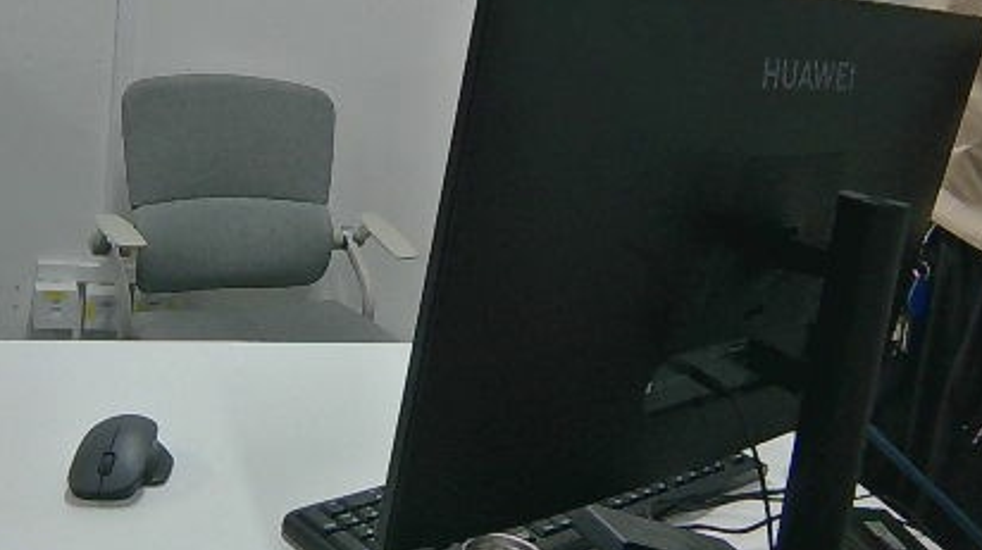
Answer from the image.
estimated width of the mouse - 7.7 centimetres.
estimated depth of the mouse - 85.8 centimetres.
